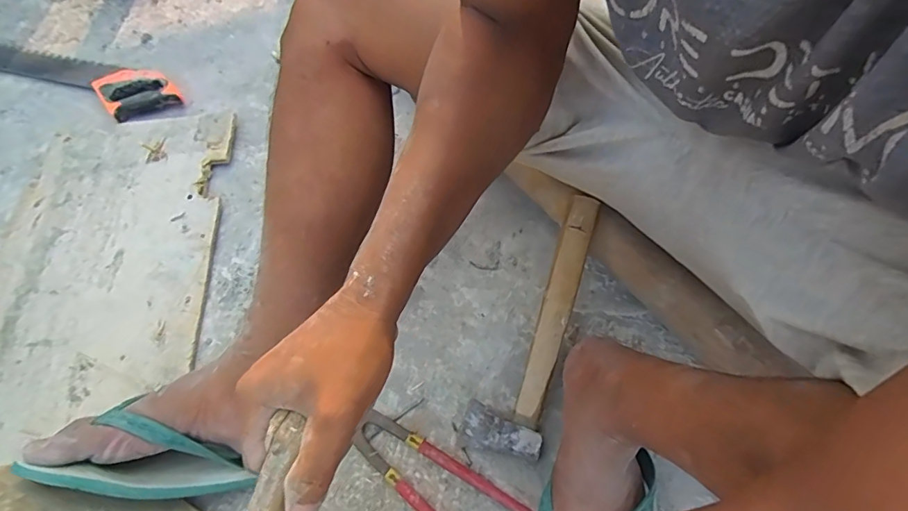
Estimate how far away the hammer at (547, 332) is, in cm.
54.4
